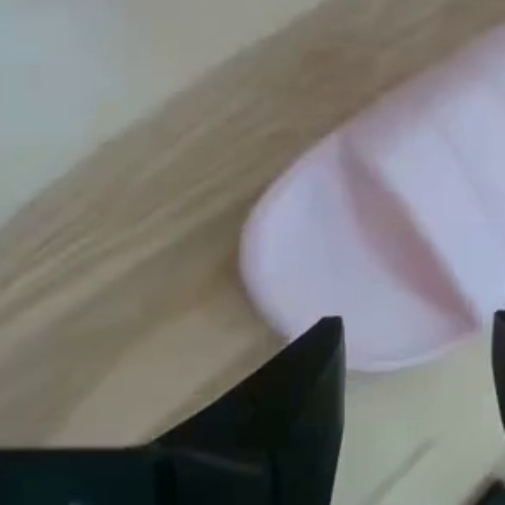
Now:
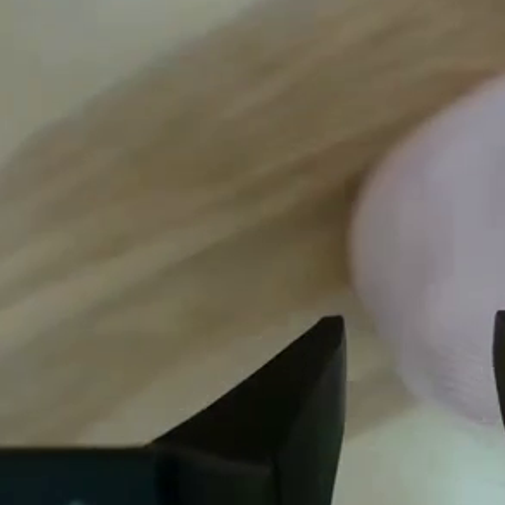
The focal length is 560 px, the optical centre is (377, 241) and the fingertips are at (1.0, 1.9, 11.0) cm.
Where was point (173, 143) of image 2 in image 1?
[116, 196]
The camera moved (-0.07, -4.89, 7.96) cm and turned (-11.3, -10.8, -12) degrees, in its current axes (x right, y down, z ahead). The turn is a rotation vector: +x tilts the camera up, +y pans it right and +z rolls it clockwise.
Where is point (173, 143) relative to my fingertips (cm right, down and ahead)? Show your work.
Match in image 1: (116, 196)
Lens distortion: small
Corrected for the turn = (116, 196) rotated by (11.3, 10.8, 12) degrees = (252, 47)
Disparity in y = 47 - 143 = -96 px
Pixels from centre = 47 - 241 = -194 px
Depth = (focal length * move down - pixels from centre * move ahead) / disparity = (560 * (-4.89) - (-194) * 7.96) / (-96) = (-2738.4 - (-1544.24)) / (-96) = -1194.16 / (-96) = 12.4 cm
Right of the camera = (x - centre x) * depth / focal length = (173 - 377) * 12.4 / 560 = -4.5 cm
Down from the camera = (y - centre y) * depth / focal length = (143 - 241) * 12.4 / 560 = -2.2 cm
From the fingertips = (right, down, depth) - fingertips = (-4.5, -2.2, 12.4) - (1.0, 1.9, 11.0) = (-5.5, -4.1, 1.4) cm
Would closing now pinch that exact spot? no
